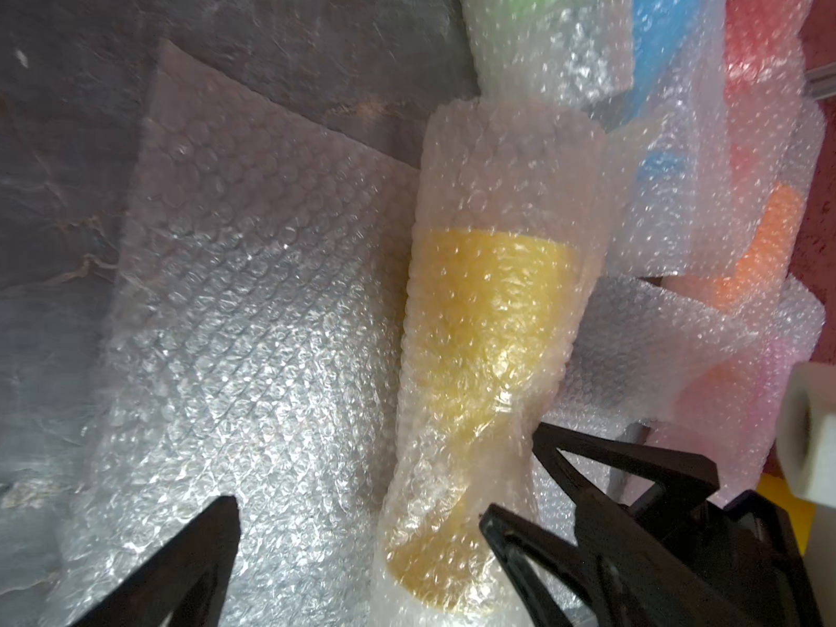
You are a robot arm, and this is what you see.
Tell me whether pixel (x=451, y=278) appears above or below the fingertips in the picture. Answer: Above
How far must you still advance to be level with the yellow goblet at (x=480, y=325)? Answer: Around 3.2 in
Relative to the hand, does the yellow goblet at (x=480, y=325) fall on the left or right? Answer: Right
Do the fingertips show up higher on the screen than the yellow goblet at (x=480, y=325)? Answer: No
